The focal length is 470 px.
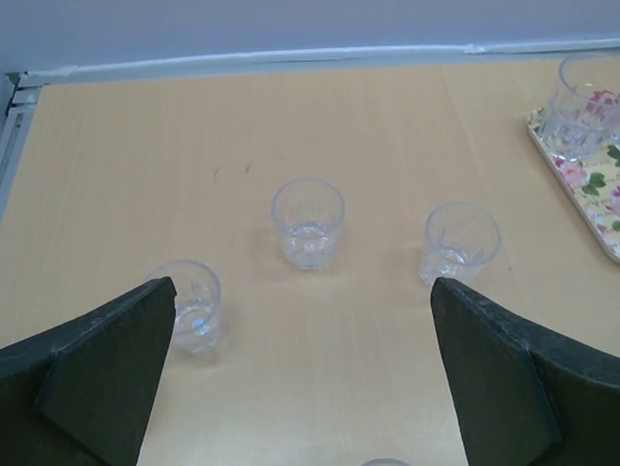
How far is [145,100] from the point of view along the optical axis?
22.80 inches

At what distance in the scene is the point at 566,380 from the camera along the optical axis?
0.069 m

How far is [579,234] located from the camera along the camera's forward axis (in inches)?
18.64

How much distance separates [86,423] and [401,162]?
46.8 cm

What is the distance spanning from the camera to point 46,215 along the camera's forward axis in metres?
0.489

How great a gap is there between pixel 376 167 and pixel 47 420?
0.466 m

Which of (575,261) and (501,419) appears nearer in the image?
(501,419)

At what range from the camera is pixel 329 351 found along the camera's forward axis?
0.411 metres

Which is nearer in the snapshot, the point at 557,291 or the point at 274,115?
the point at 557,291

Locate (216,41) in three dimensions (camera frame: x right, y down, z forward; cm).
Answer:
(-12.0, -24.6, 61.0)

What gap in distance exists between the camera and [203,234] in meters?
0.475

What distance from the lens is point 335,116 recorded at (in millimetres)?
563

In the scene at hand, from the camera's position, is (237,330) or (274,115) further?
(274,115)

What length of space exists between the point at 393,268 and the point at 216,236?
0.178 metres

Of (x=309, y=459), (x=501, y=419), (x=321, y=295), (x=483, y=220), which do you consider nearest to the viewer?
(x=501, y=419)

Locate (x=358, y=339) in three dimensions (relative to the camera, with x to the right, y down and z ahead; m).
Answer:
(0.043, 0.094, 0.416)

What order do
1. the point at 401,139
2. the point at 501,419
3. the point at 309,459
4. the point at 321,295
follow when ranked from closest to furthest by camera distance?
the point at 501,419
the point at 309,459
the point at 321,295
the point at 401,139

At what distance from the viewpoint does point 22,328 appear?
42.3cm

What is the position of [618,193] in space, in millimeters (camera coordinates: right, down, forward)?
(332, -42, 496)

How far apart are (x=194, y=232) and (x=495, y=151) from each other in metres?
0.344

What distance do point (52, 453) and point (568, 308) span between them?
451 mm

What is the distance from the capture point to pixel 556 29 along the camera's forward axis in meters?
0.634

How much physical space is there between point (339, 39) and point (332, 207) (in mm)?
297
